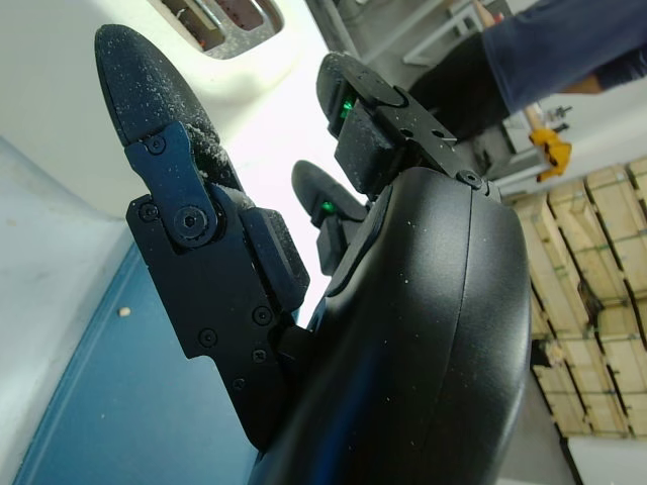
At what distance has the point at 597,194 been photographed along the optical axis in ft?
6.804

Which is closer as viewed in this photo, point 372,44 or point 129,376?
point 129,376

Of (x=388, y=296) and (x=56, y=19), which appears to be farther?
(x=56, y=19)

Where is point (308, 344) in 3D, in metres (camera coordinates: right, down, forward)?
(-0.001, 0.025, 0.070)

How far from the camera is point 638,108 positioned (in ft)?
6.855

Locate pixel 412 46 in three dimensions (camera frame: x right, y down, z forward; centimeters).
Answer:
(81.1, -153.9, 244.4)

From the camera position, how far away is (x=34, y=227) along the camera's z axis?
0.191 meters

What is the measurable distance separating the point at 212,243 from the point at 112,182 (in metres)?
0.160

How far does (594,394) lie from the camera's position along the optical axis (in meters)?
2.161

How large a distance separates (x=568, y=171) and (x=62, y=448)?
10.318ft

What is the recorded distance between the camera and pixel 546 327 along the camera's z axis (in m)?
2.282

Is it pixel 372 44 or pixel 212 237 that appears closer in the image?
pixel 212 237

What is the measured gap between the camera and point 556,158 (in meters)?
2.210

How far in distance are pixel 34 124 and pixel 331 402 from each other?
215mm

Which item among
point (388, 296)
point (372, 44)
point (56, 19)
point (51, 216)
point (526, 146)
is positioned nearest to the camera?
point (388, 296)

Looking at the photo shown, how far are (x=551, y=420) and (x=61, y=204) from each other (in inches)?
135.30

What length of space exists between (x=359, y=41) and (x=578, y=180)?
190.4 centimetres

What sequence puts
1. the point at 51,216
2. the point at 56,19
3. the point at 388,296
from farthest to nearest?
the point at 51,216, the point at 56,19, the point at 388,296

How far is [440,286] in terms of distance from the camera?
61mm

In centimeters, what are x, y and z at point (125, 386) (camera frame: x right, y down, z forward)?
(-12.3, 9.9, 19.9)

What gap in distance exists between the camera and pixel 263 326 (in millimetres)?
70

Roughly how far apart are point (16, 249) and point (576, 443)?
348.1 cm

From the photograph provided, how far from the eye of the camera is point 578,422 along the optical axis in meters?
2.285
